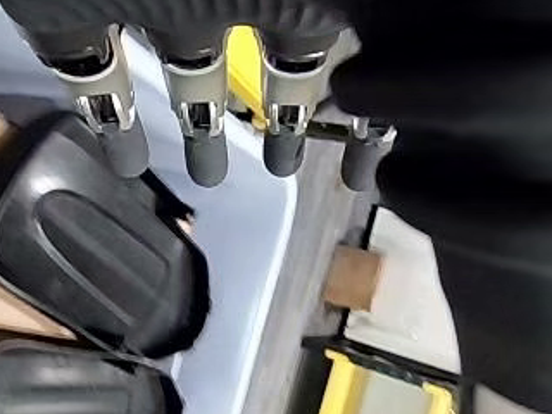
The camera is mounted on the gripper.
Q1. Of the surface at (163, 175) and the surface at (230, 356), which one is farther from the camera?
A. the surface at (230, 356) B. the surface at (163, 175)
A1. A

Q2. Is the surface at (382, 109) nearer to the point the photo was taken from than the surface at (109, 306)?
A. No B. Yes
A2. B

